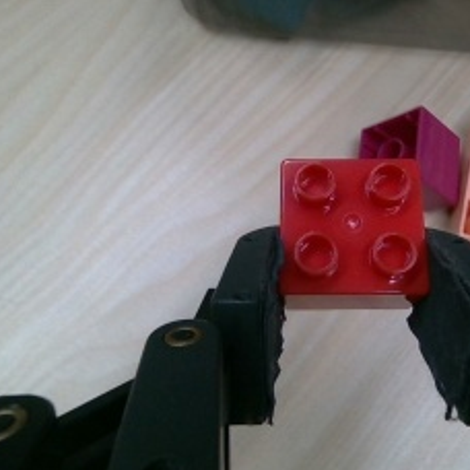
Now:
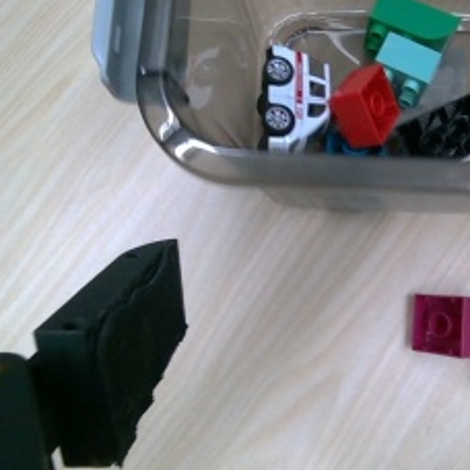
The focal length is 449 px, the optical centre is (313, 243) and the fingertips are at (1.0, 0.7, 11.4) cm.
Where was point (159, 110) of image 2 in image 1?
out of view
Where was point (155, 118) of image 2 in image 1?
out of view
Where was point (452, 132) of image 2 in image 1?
out of view
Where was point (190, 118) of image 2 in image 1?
out of view
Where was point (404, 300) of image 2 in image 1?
[349, 145]
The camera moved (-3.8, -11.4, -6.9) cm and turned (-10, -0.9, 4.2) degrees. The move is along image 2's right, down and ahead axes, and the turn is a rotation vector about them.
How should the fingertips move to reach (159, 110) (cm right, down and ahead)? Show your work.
Match in image 1: out of view, so can't triangulate
Estimated depth ≈ 14.4 cm
Right of the camera = (x - centre x) × depth / focal length = (159 - 313) × 14.4 / 449 = -4.9 cm
Down from the camera = (y - centre y) × depth / focal length = (110 - 243) × 14.4 / 449 = -4.3 cm
Offset = (right, down, depth) - fingertips = (-4.9, -4.3, 14.4) - (1.0, 0.7, 11.4) = (-5.9, -5.0, 3.0) cm
Between the fingers? no
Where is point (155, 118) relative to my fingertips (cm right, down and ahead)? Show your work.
Match in image 1: out of view, so can't triangulate
Estimated depth ≈ 14.3 cm
Right of the camera = (x - centre x) × depth / focal length = (155 - 313) × 14.3 / 449 = -5.0 cm
Down from the camera = (y - centre y) × depth / focal length = (118 - 243) × 14.3 / 449 = -4.0 cm
Offset = (right, down, depth) - fingertips = (-5.0, -4.0, 14.3) - (1.0, 0.7, 11.4) = (-6.0, -4.7, 2.9) cm
Between the fingers? no
